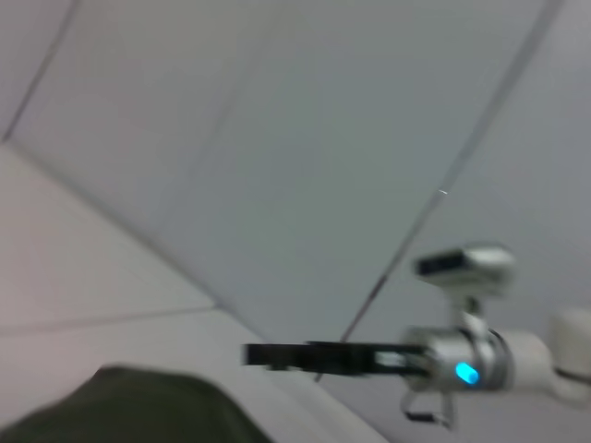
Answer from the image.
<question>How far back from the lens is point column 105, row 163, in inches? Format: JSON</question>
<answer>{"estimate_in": 41.5}</answer>
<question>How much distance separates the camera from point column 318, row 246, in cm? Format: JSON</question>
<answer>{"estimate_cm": 90.8}</answer>
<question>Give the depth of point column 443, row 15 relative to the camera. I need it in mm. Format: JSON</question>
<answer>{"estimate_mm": 861}</answer>
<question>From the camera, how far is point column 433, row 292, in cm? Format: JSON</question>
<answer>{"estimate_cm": 84.1}</answer>
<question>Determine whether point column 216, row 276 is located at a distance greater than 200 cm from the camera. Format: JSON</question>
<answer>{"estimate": false}</answer>
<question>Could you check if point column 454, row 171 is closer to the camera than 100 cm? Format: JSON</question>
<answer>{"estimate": true}</answer>
